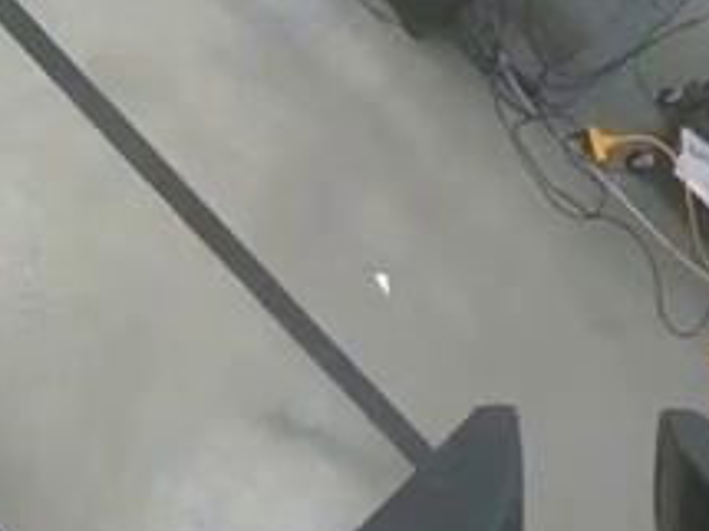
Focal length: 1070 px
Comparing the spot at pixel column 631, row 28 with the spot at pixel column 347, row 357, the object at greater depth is the spot at pixel column 631, row 28.
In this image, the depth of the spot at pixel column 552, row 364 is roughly 2.49 m.
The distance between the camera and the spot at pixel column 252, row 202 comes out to 2.17 m.
